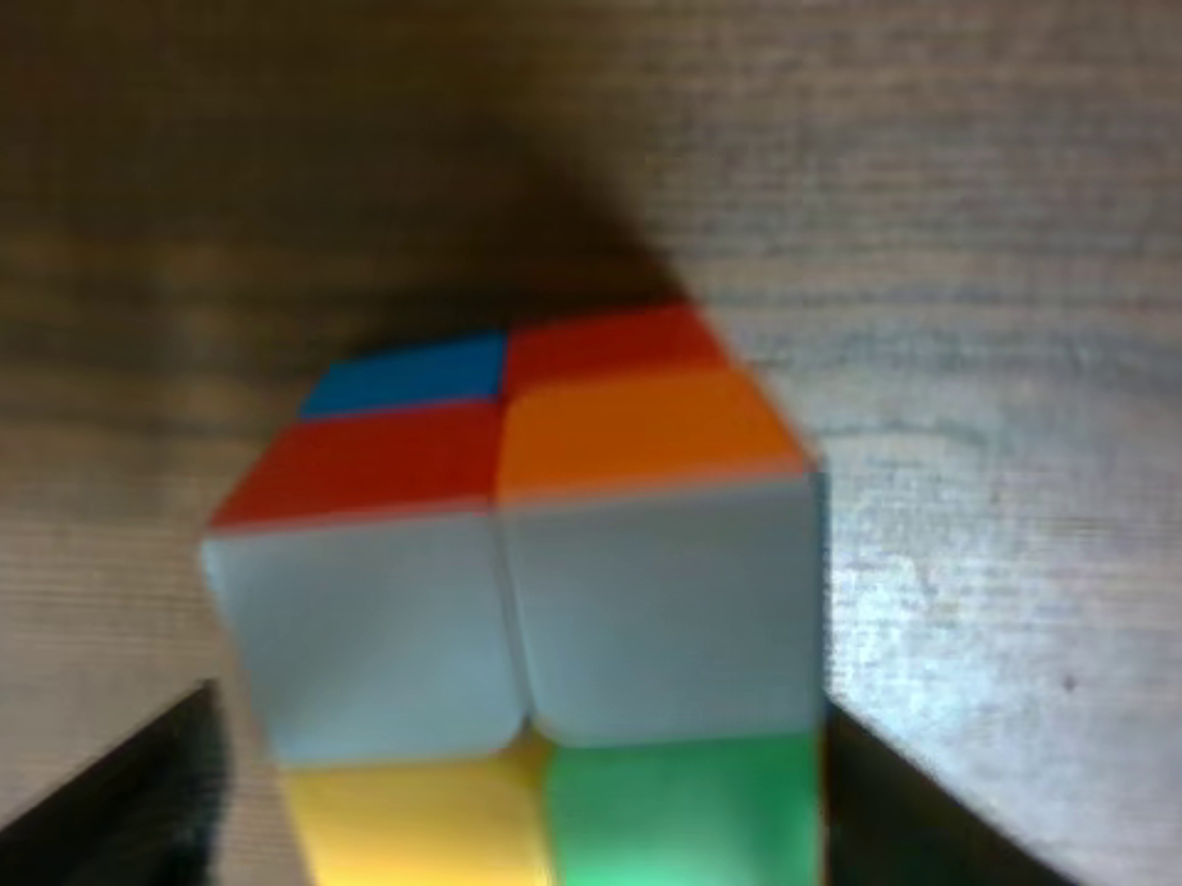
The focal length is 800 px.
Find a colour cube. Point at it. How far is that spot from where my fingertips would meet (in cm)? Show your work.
Where the fingertips would meet: pixel (478, 733), depth: about 9.5 cm
Colour cube: pixel (518, 564), depth: about 6.3 cm
Ahead = object depth - fingertip depth = 6.3 - 9.5 = -3.2 cm
Right of the fingertips: about 0.3 cm
Down from the fingertips: about -2.5 cm
Straight-line distance = sqrt(ahead^2 + right^2 + down^2) = sqrt((-3.2)^2 + 0.3^2 + (-2.5)^2) = 4.1 cm
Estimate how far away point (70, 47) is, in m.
0.100
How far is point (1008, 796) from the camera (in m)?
0.132
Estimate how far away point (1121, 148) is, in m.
0.094
